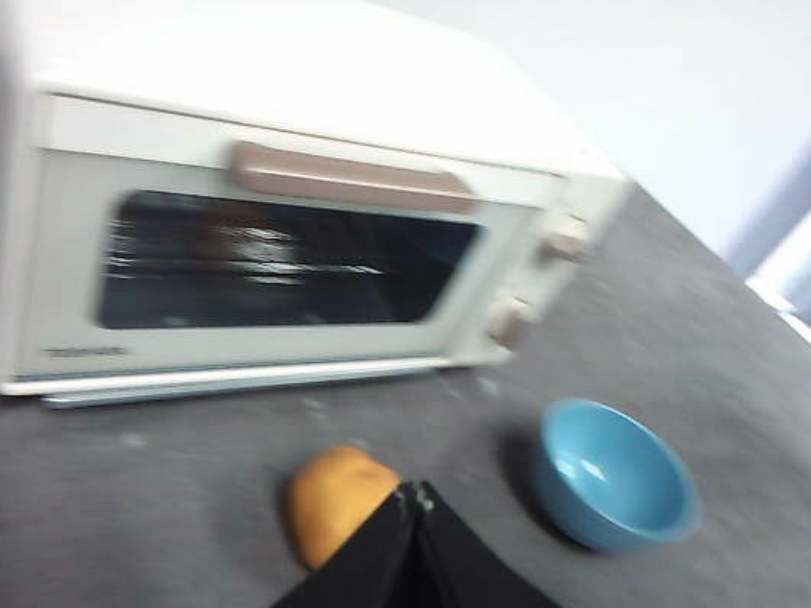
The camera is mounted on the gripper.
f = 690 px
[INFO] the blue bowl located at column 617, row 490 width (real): 4 in.
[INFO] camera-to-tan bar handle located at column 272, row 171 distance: 12 in.
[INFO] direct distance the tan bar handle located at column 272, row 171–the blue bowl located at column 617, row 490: 14 in.
